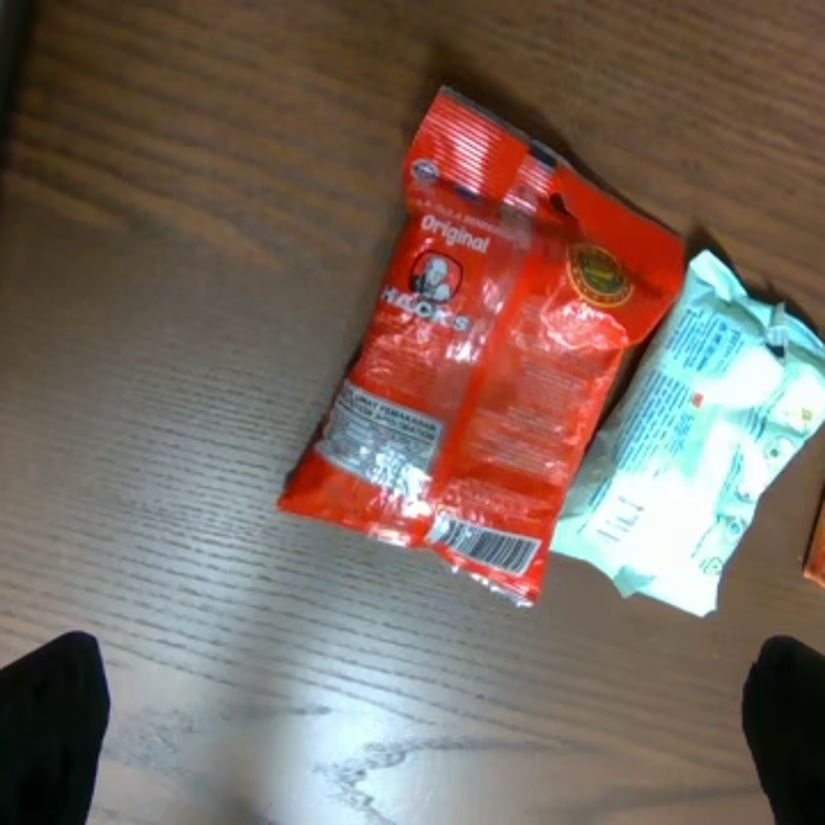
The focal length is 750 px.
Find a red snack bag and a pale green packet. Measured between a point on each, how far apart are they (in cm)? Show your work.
Red snack bag: pixel (535, 276), depth ≈ 26.0 cm
Pale green packet: pixel (739, 388), depth ≈ 28.3 cm
Gap in the image plane ≈ 9.0 cm
Depth gap = 28.3 − 26.0 = 2.3 cm
Total distance = √(gap in the image plane² + depth gap²) = √(9.0² + 2.3²) = 9.3 cm
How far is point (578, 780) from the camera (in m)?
0.35
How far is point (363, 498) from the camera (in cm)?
27.8
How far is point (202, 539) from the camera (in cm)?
30.8
